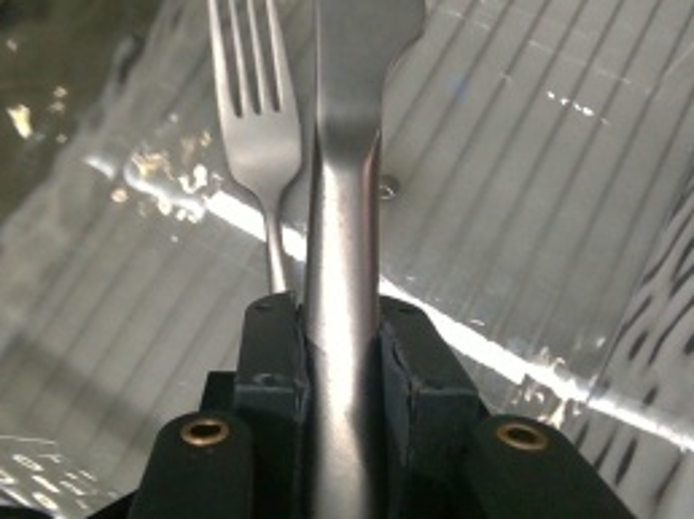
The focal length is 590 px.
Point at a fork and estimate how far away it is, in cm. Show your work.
Location: (256, 114)
Endpoints: (225, 136), (299, 123)
Size in the image = √((299 - 225)² + (136 - 123)²) = 75 px
True size ≈ 2.3 cm
Distance = focal length · true size / size in the image = 590 · 2.3 / 75 = 18.1 cm
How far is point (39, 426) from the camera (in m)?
0.165
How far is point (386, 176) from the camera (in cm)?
17.3
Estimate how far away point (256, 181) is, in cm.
17.3
